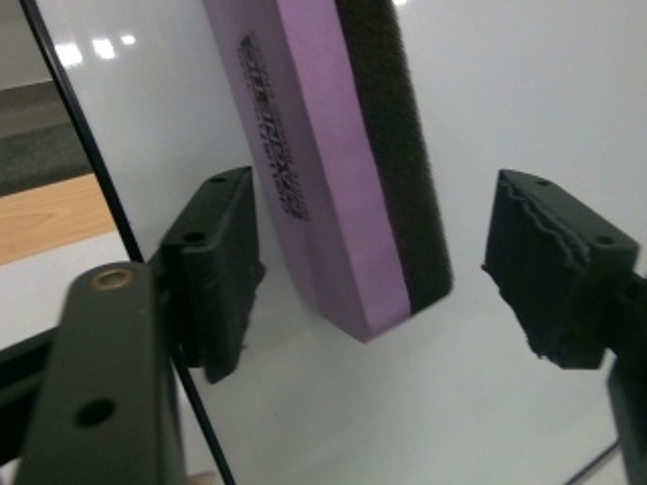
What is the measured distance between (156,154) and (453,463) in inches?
6.84

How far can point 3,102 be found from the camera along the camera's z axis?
1468 millimetres

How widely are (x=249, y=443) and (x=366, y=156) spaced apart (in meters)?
0.107

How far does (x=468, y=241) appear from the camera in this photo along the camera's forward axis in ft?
0.585

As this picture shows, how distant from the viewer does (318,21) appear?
0.313 feet

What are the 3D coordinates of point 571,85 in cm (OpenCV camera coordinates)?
(11.2, -7.1, 19.1)

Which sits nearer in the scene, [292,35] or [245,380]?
[292,35]

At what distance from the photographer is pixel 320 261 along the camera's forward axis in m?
0.123

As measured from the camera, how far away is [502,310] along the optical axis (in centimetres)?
19.0

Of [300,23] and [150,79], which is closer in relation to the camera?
[300,23]

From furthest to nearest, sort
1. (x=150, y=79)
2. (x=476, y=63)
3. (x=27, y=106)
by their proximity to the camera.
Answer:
(x=27, y=106)
(x=476, y=63)
(x=150, y=79)

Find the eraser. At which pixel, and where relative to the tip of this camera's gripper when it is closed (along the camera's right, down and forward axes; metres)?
(348,152), offset (-0.005, -0.017, -0.004)

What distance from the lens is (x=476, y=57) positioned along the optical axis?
0.169 m

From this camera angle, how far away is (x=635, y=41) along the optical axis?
0.204m

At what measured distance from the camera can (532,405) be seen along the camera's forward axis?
0.206 metres

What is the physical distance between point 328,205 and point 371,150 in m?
0.017

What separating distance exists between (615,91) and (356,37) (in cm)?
17.1

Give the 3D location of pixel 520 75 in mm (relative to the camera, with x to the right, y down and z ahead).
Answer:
(83, -70, 179)
